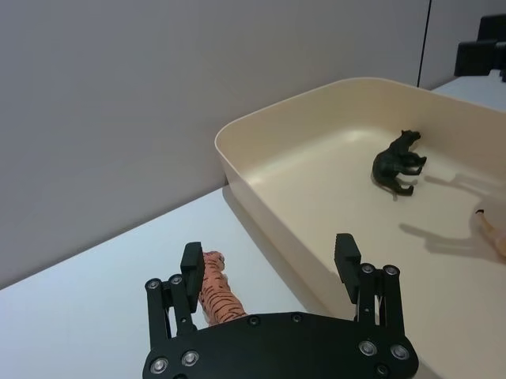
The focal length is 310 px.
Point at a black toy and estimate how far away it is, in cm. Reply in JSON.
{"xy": [396, 161], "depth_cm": 35.2}
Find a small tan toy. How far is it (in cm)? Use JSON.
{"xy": [222, 307], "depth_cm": 20.1}
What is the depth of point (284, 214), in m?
0.341
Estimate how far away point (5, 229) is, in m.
0.295
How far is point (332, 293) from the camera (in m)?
0.213
